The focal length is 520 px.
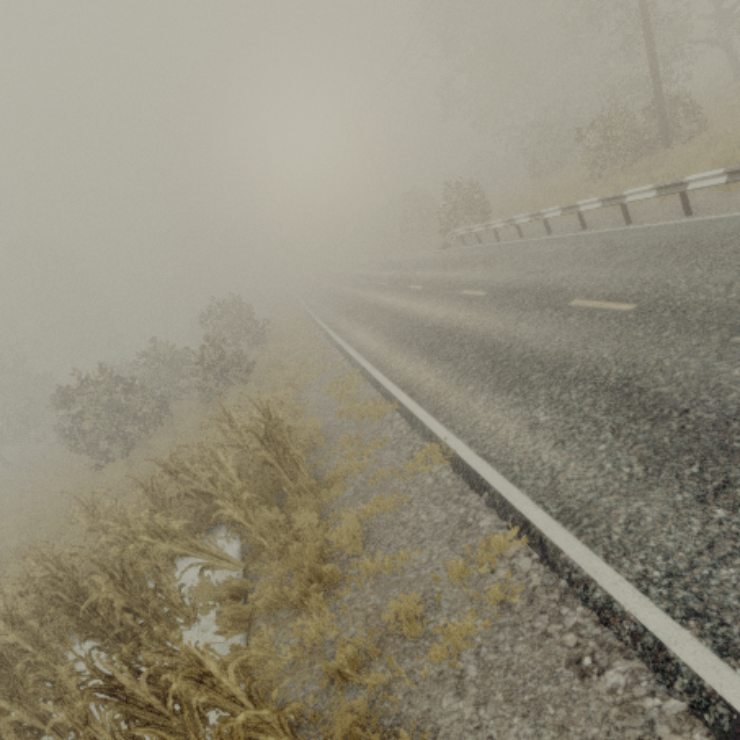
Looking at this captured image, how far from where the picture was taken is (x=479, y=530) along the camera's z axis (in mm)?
5675

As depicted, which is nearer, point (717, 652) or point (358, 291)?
point (717, 652)

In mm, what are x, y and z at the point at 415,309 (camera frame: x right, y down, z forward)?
(1439, -1822, 16857)

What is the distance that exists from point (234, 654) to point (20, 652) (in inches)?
153

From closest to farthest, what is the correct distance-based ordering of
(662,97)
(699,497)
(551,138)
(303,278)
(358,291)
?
(699,497) < (662,97) < (358,291) < (551,138) < (303,278)

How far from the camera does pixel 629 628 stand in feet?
12.1

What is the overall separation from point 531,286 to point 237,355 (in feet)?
39.6

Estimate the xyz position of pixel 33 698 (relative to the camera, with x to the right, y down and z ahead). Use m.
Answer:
(-4.25, 4.15, 6.16)

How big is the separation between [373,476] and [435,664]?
3941 millimetres

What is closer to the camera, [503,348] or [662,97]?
[503,348]

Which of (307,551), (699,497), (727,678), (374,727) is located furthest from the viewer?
(307,551)

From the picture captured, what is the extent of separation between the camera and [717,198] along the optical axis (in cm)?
1255

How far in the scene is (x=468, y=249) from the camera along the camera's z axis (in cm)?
2335

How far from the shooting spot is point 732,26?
79.3 feet

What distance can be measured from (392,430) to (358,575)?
379cm

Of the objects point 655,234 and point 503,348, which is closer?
point 503,348

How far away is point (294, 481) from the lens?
9016 mm

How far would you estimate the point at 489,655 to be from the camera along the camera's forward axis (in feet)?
13.6

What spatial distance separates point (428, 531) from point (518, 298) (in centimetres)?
749

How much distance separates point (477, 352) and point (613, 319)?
8.62 feet
